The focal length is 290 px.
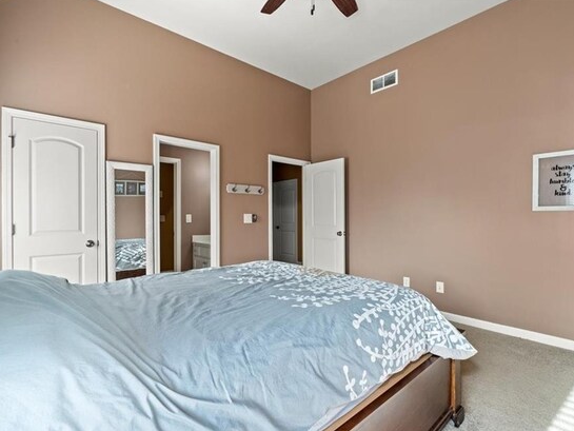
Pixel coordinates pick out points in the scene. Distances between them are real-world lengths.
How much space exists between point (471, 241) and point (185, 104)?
3699mm

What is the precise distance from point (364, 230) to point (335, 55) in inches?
96.9

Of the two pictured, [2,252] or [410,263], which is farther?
[410,263]

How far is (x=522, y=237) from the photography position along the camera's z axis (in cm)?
291

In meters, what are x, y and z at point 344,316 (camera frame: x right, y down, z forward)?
(0.25, 0.44, 1.28)

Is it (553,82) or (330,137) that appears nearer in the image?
(553,82)

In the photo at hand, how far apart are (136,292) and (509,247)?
3404 millimetres

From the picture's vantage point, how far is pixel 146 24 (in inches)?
130

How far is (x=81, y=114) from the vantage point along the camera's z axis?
2.89 meters

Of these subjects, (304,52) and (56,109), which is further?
(304,52)

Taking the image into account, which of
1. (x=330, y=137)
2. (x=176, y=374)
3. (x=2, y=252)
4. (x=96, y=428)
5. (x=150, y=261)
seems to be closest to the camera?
(x=96, y=428)

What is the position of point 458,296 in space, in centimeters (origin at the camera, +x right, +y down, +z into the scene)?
(197, 93, 336)

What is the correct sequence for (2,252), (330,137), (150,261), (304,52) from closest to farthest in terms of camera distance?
(2,252) < (150,261) < (304,52) < (330,137)

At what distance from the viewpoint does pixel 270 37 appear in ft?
11.8

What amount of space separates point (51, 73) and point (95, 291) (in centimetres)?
235

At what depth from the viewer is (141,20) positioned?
3266mm

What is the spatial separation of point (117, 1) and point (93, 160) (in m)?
1.66

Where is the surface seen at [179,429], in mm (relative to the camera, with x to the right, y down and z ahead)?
(-261, 521, 708)

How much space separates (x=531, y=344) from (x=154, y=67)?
4.83m

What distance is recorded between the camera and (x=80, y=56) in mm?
2877

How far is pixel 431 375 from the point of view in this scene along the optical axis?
1.50 m

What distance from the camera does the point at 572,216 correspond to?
264 centimetres

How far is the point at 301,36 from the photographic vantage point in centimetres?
359
